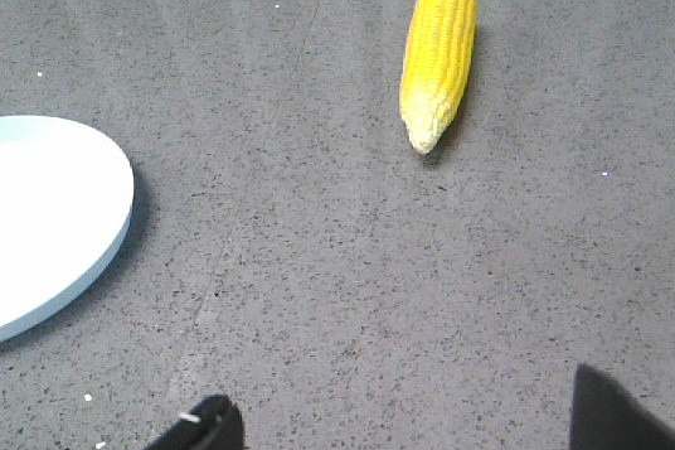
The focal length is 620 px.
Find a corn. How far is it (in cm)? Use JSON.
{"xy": [443, 20], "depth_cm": 43.8}
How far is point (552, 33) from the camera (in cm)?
51.4
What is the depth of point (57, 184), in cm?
38.8
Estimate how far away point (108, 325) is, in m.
0.325
